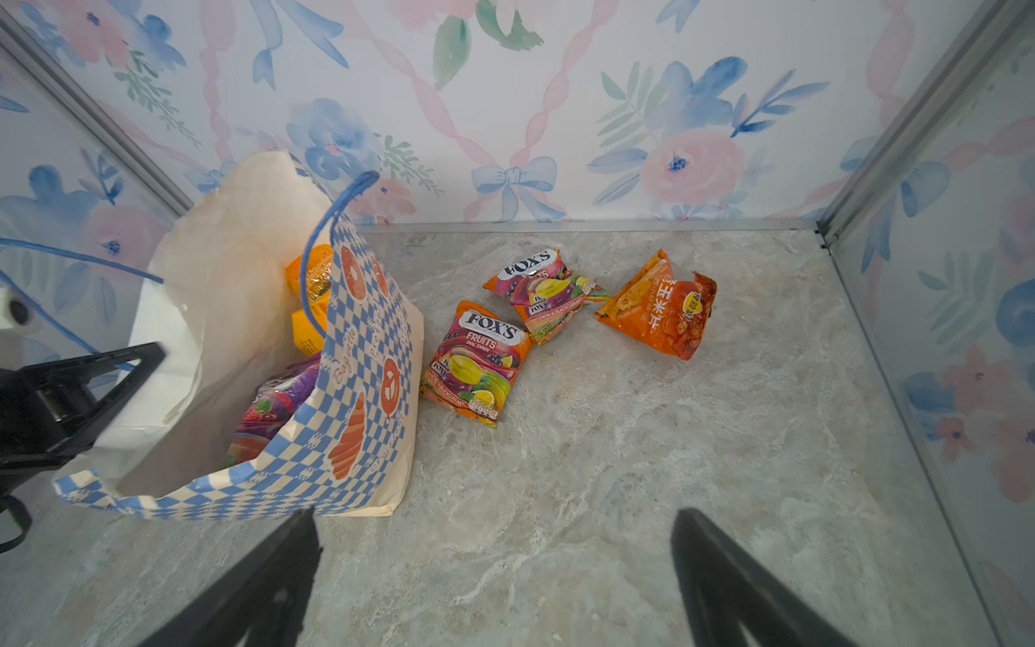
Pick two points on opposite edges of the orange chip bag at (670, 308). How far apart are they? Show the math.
Physical span ≈ 11.2 cm
Edges: (628, 283), (704, 328)
Span in pixels = √((704 - 628)² + (328 - 283)²) = 88 px
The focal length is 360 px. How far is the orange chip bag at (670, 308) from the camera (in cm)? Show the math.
Distance from the camera = focal length · physical span / span in pixels = 360 · 11.2 / 88 = 45.8 cm
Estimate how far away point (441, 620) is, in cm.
37.9
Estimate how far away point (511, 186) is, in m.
0.626
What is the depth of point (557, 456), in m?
0.444
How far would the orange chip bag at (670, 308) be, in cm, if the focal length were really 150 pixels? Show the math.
Distance from the camera = focal length · physical span / span in pixels = 150 · 11.2 / 88 = 19.1 cm
